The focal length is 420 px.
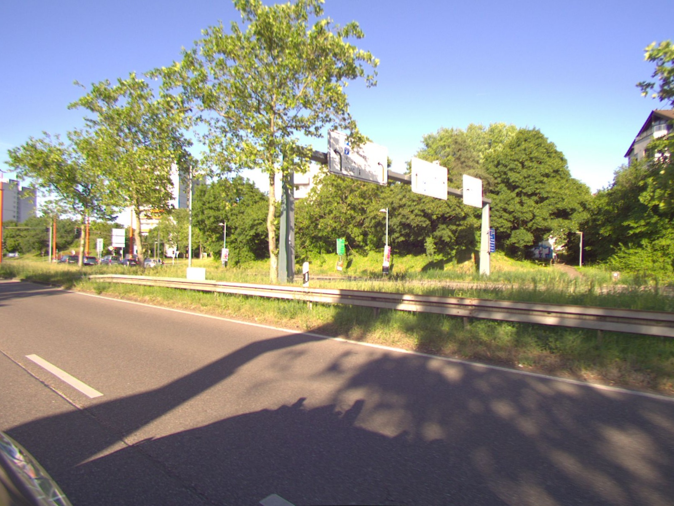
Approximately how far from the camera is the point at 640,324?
17.5ft

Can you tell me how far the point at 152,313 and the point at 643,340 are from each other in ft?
34.5

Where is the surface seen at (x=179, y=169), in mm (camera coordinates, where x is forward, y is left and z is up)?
(26216, 9634, 4970)

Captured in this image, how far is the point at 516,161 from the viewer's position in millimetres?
38061

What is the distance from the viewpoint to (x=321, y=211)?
4821cm

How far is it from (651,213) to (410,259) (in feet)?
66.3

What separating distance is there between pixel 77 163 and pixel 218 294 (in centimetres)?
2420

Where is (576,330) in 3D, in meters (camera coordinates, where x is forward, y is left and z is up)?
(6.21, -3.63, -1.14)

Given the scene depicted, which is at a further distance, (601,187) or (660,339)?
(601,187)

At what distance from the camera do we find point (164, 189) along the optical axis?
2300 cm

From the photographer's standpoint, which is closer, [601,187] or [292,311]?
[292,311]

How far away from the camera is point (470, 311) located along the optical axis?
6.91m

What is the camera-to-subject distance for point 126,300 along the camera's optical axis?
14.5 m

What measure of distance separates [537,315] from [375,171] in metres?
16.5

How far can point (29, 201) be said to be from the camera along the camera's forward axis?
3337cm

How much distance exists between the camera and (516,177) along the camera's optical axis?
3703 cm

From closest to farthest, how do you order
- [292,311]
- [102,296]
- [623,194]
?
[292,311] → [102,296] → [623,194]

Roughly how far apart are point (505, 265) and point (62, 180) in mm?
36809

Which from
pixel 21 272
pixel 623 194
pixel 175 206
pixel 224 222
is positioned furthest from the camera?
pixel 224 222

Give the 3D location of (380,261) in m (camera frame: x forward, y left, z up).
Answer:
(44.13, -4.65, -0.86)

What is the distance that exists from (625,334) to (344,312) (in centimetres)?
518

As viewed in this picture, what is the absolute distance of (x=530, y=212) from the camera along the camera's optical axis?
36540 mm
